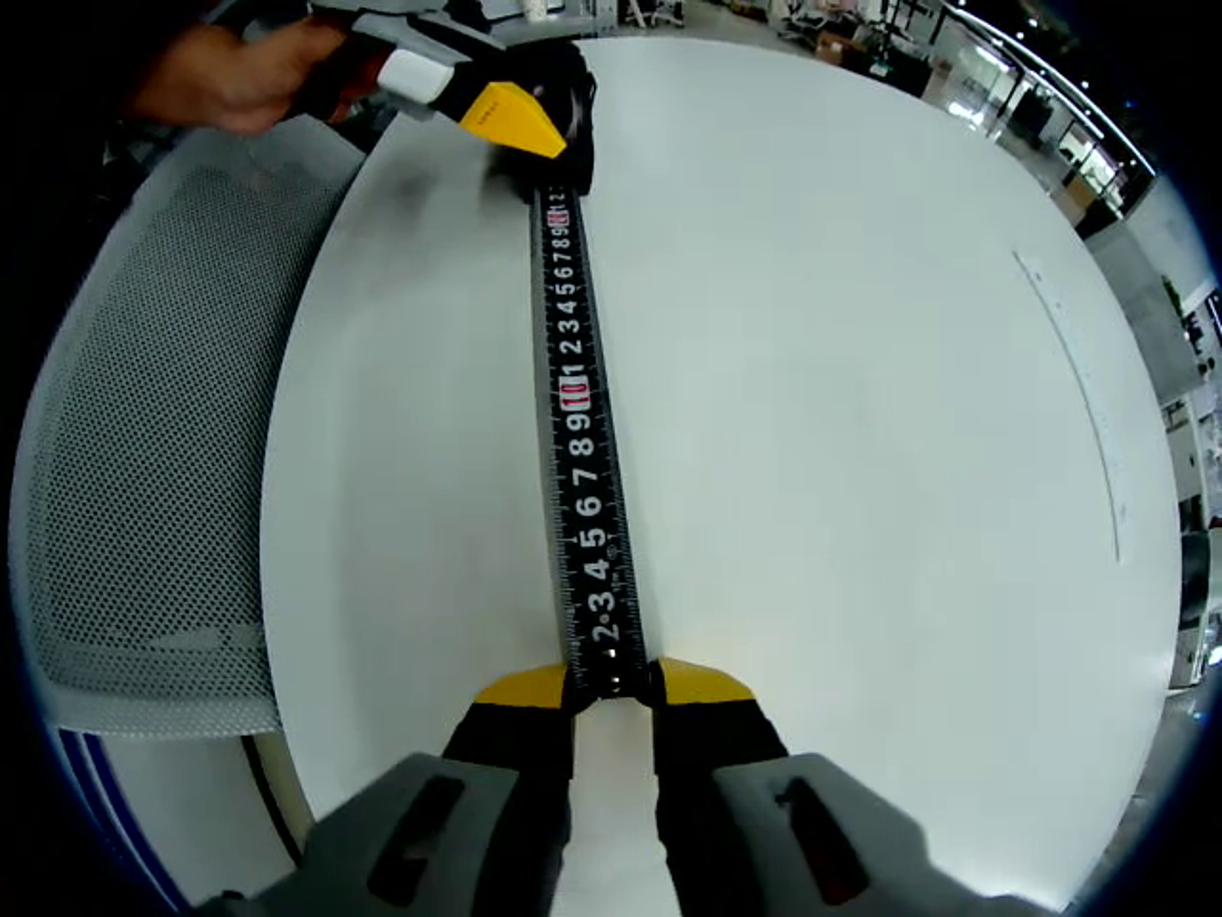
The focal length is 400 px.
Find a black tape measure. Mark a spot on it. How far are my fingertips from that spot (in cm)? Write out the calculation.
Where the fingertips would meet: at (630, 656), depth ≈ 12.5 cm
Black tape measure: at (608, 663), depth ≈ 10.5 cm
Forward = object depth − fingertip depth = 10.5 − 12.5 = -2.0 cm
Right of the fingertips ≈ -0.7 cm
Down from the fingertips ≈ -0.8 cm
Distance = √(forward² + right² + down²) = √((-2.0)² + (-0.7)² + (-0.8)²) = 2.3 cm
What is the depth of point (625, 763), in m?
0.12
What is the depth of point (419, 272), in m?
0.17
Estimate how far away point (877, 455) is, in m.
0.14
